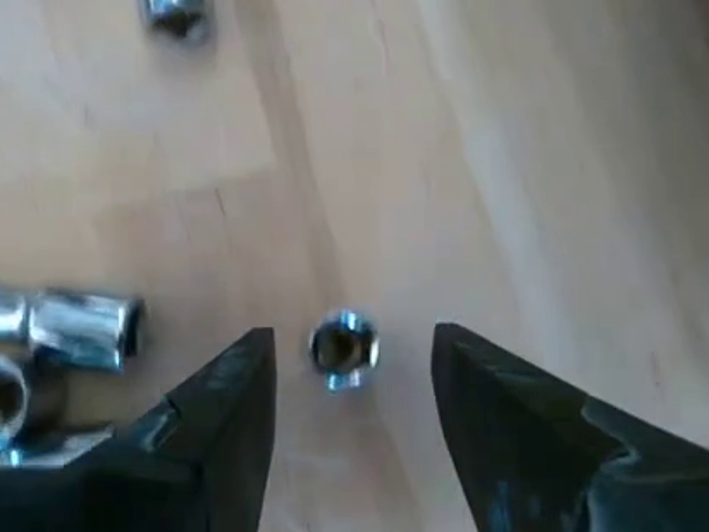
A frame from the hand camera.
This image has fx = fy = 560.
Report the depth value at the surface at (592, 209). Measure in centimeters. 13.9 centimeters
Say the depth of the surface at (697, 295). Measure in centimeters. 14.2 centimeters
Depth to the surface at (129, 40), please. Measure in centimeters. 12.1 centimeters
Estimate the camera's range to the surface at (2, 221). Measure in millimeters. 111 millimeters
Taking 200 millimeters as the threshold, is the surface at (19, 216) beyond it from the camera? no
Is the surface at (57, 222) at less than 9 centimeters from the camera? no
